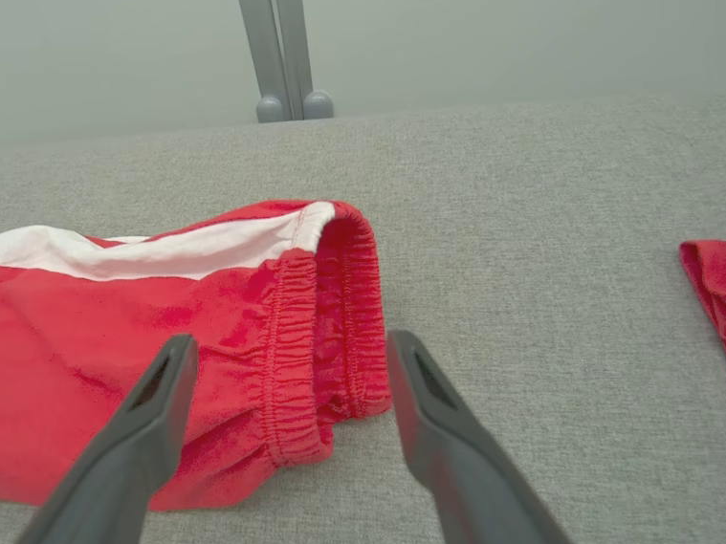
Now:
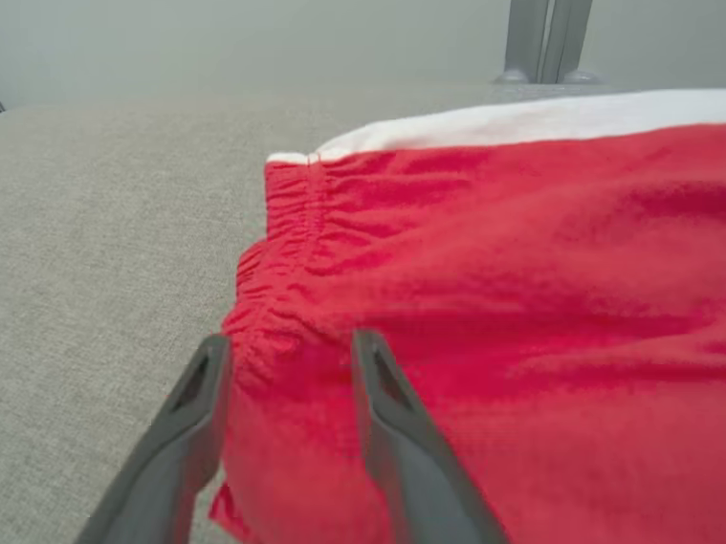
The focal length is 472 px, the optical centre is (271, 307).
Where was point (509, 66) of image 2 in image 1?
[264, 93]
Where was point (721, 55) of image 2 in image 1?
[403, 72]
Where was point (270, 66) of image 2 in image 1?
[73, 107]
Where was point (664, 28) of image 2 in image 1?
[359, 56]
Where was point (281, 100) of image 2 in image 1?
[50, 159]
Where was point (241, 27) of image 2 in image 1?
[39, 76]
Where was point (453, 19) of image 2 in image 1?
[210, 61]
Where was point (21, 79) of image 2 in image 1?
out of view
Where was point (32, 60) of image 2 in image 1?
out of view
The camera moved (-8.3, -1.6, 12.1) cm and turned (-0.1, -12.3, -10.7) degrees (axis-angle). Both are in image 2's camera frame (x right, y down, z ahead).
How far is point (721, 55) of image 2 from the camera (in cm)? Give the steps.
In image 1: (403, 72)
Lens distortion: too large to triangulate
Depth by eye ≈ 42.6 cm
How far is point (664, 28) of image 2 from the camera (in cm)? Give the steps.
In image 1: (359, 56)
Lens distortion: too large to triangulate
Depth by eye ≈ 43.3 cm
